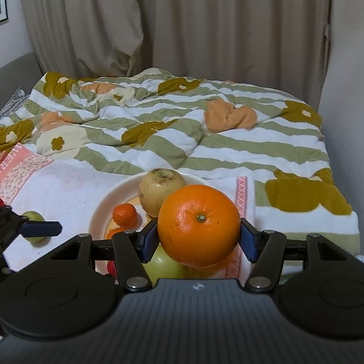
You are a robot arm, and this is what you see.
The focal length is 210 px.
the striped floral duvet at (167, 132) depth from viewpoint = 69.0 centimeters
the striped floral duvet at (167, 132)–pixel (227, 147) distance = 21.3 centimeters
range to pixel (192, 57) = 115.6 centimeters
